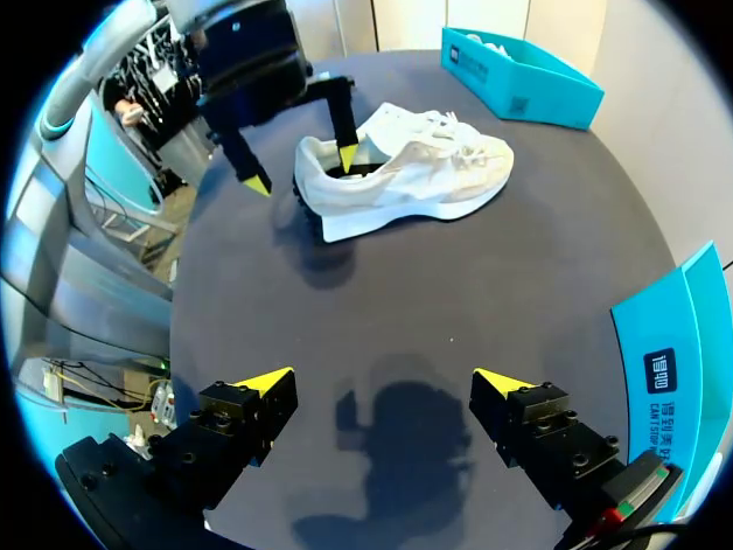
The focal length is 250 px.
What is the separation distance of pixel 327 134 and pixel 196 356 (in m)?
0.428

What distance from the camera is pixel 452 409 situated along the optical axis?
0.209m

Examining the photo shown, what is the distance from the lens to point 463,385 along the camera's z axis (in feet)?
0.711

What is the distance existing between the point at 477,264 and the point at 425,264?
6.3 cm

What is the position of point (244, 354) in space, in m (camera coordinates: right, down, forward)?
(-0.151, 0.095, 0.264)

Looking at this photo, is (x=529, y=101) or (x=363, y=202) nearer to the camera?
(x=363, y=202)

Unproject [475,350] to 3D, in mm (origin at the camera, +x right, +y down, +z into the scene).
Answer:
(113, 79, 228)

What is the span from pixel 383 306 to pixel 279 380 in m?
0.176

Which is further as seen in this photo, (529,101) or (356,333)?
(529,101)

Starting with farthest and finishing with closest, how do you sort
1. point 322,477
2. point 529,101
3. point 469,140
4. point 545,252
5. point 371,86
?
point 371,86 > point 529,101 > point 545,252 > point 469,140 > point 322,477

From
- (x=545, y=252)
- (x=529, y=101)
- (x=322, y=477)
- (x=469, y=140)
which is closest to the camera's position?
(x=322, y=477)

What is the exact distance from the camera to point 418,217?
0.300 metres

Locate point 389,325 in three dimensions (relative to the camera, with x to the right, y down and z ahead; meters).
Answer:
(0.024, 0.053, 0.254)

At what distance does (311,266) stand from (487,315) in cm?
21.2

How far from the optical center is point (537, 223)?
273 mm

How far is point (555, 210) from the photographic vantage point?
0.277 metres

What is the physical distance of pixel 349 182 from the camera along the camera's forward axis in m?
0.229

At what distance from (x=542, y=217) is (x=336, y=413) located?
1.190 feet

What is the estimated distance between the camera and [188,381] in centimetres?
25.8

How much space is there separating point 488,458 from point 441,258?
0.234 metres

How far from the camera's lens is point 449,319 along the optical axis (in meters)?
0.246

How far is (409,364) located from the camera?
0.235m
